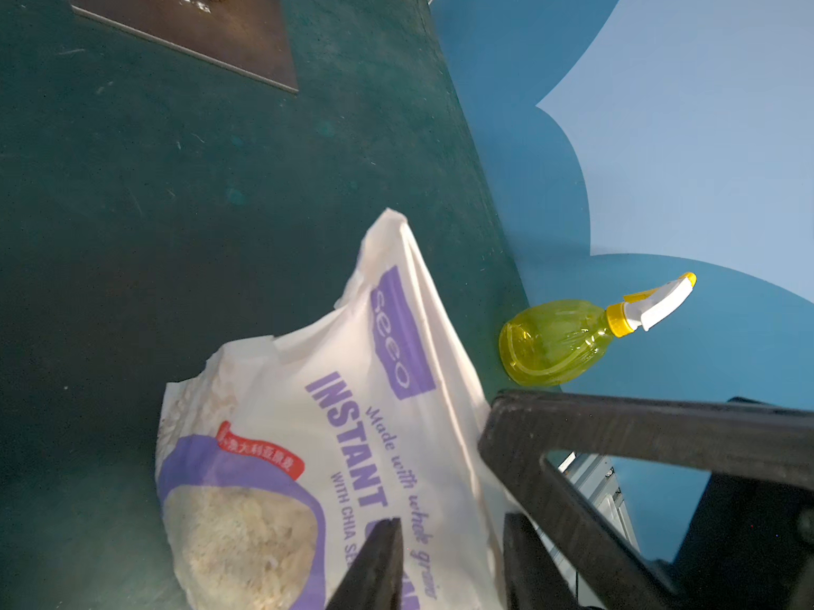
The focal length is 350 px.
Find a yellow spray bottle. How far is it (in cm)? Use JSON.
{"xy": [557, 338], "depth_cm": 38.8}
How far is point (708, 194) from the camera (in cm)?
39.3
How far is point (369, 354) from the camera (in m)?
0.103
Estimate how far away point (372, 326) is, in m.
0.100
